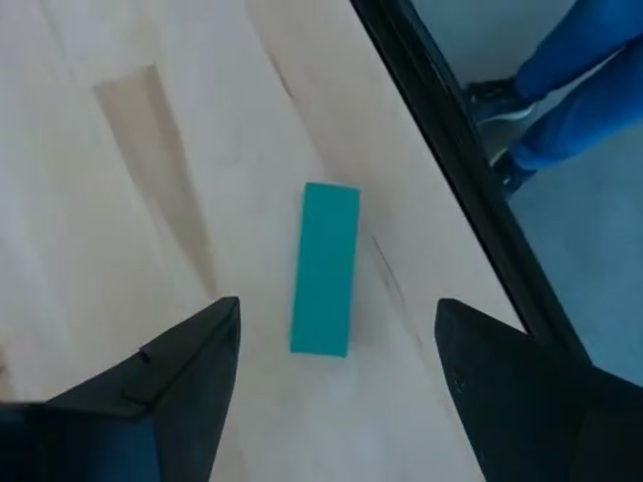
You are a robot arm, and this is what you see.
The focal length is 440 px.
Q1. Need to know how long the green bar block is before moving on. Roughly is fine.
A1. 74 mm, roughly.

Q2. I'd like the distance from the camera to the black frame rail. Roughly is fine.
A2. Approximately 213 mm.

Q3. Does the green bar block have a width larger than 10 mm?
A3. Yes

